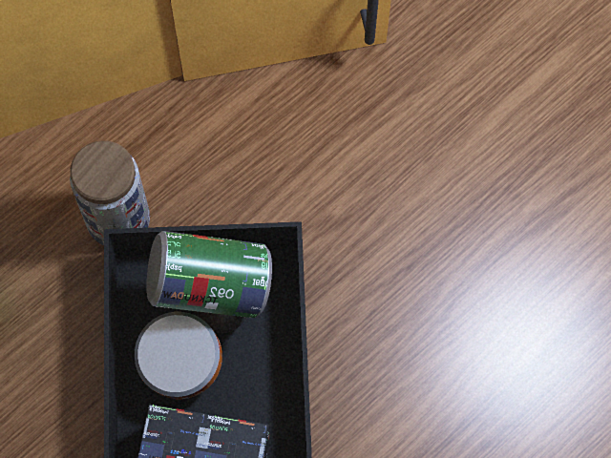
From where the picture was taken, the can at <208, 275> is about 1.5 meters away.
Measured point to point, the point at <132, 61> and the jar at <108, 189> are 0.2 meters apart.
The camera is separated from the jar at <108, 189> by 1.5 meters.
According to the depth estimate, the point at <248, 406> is 1.6 meters from the camera.
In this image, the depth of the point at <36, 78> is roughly 1.6 meters.
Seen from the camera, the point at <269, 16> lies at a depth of 1.6 meters.
